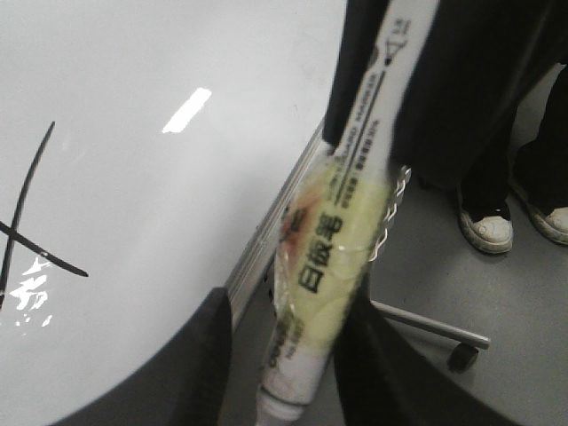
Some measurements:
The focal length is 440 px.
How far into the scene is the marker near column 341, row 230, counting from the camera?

Around 9.8 centimeters.

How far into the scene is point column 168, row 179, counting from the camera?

Around 24.1 centimeters.

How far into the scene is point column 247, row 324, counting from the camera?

Around 24.2 centimeters.

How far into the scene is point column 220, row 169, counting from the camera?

Around 26.3 centimeters.

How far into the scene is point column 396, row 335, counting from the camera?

Around 9.1 centimeters.

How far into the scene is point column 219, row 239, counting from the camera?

Around 25.3 centimeters.

